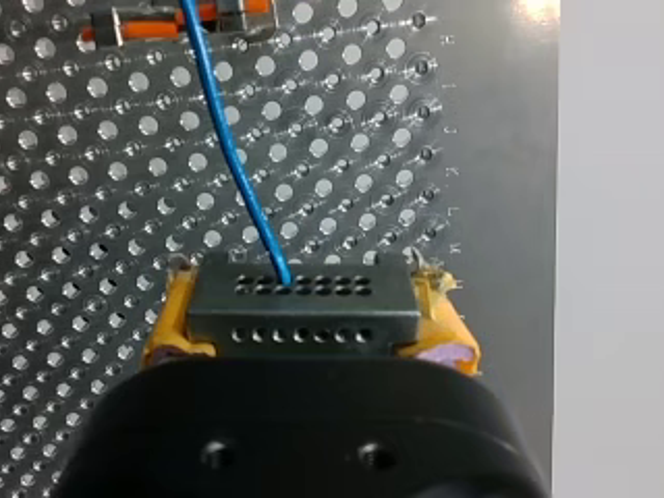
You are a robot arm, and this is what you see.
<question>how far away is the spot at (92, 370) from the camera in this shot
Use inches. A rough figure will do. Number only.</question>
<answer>14</answer>
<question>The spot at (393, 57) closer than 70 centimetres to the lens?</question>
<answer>Yes</answer>
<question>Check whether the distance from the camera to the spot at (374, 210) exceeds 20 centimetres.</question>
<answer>Yes</answer>
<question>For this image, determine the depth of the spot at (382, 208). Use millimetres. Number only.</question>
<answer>312</answer>
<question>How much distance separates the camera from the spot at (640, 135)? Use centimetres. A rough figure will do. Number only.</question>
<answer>31</answer>
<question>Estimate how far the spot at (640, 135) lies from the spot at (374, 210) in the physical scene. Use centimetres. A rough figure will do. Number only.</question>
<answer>13</answer>
